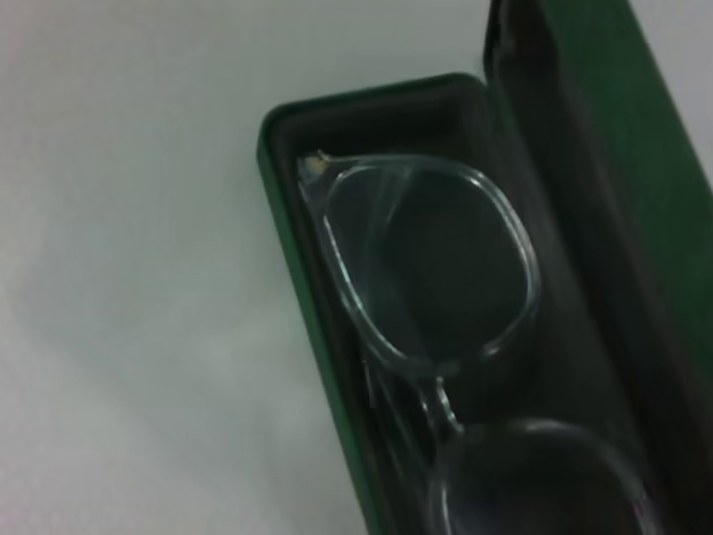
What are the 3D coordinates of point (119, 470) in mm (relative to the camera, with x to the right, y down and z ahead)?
(-58, 49, 209)

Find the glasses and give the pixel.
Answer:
[431, 274]

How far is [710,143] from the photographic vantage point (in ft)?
0.918

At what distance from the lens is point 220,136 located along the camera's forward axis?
0.794 feet

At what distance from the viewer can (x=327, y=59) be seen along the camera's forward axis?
25.7cm

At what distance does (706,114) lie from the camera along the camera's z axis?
11.14 inches

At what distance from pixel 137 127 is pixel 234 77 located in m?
0.032

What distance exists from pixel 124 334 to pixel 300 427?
0.051m

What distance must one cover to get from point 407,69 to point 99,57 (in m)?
0.089

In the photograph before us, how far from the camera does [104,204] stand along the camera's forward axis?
22.8cm

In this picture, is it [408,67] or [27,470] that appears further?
[408,67]

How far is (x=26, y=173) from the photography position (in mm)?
226

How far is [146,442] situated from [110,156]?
0.078 m

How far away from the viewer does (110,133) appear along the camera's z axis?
23.5 centimetres

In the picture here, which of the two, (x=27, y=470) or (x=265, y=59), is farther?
(x=265, y=59)

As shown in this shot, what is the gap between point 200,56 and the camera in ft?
0.816

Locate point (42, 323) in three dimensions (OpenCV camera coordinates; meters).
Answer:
(-0.079, 0.014, 0.215)
